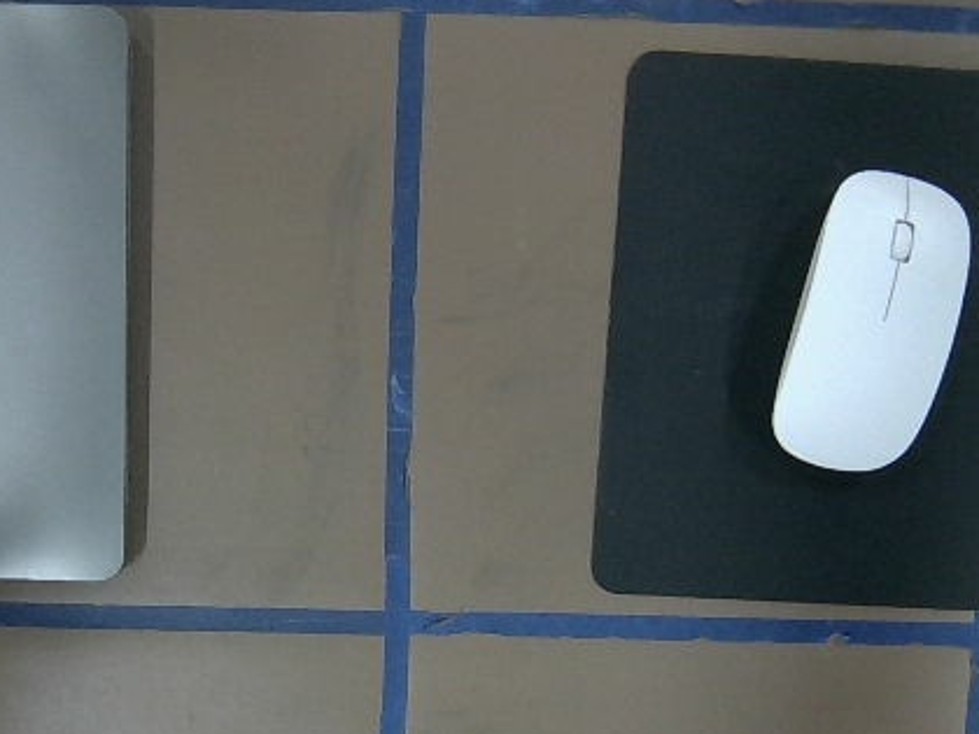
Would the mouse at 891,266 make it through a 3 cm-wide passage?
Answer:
No.
